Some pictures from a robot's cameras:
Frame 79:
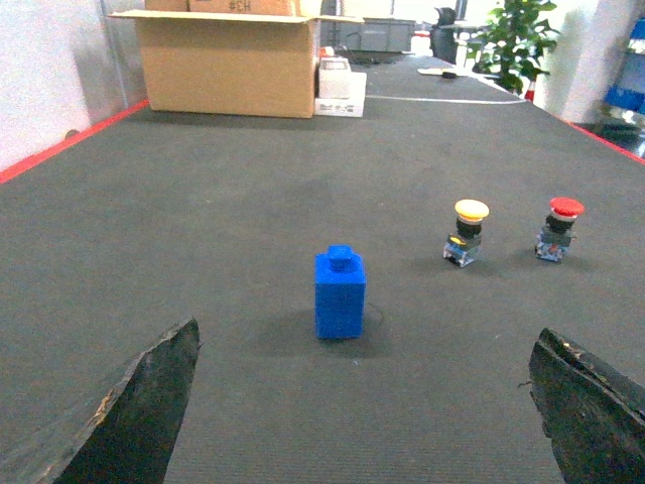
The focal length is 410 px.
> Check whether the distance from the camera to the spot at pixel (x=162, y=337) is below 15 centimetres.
Yep
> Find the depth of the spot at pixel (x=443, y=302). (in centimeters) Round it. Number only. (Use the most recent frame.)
46
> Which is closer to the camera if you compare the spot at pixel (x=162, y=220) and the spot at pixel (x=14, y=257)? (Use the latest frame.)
spot at pixel (x=14, y=257)
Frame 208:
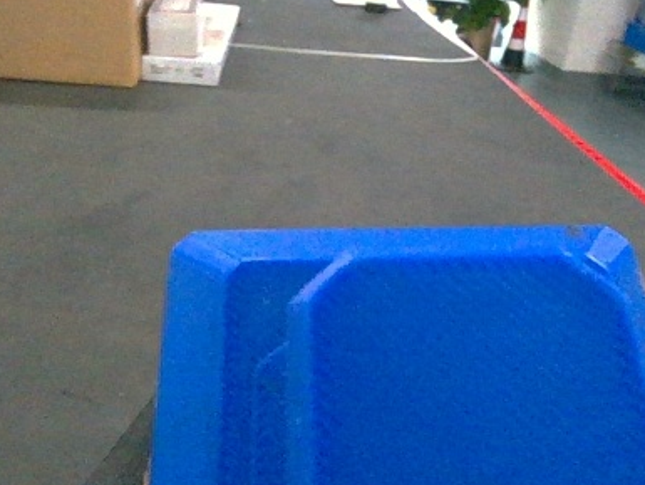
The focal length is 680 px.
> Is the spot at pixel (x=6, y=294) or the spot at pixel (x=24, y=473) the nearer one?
spot at pixel (x=24, y=473)
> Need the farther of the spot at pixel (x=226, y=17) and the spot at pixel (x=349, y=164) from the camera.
spot at pixel (x=226, y=17)
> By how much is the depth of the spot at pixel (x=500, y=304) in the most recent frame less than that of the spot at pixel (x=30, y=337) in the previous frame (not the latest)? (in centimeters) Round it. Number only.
33
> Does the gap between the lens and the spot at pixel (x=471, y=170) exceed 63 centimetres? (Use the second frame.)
Yep
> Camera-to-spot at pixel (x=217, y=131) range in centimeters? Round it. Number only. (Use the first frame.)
102
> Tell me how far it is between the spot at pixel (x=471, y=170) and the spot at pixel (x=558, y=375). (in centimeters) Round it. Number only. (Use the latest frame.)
99
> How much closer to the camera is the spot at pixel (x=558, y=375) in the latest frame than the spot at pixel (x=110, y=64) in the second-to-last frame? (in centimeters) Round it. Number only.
104
